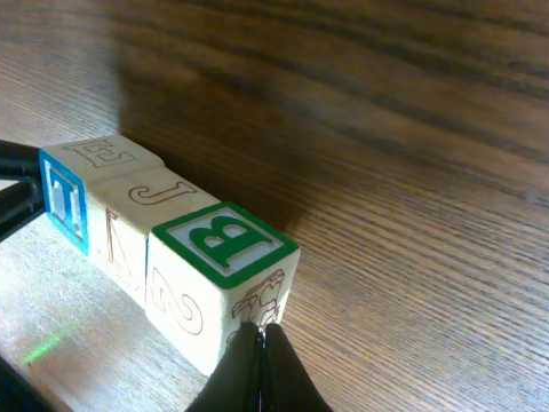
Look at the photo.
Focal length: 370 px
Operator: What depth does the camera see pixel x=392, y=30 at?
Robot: About 8.5 cm
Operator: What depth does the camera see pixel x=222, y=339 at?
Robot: About 8.6 cm
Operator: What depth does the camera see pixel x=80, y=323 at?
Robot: About 22.3 cm
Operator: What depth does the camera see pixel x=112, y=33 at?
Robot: About 12.7 cm
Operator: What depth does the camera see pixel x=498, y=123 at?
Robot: About 8.2 cm
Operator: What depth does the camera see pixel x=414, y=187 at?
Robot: About 9.5 cm
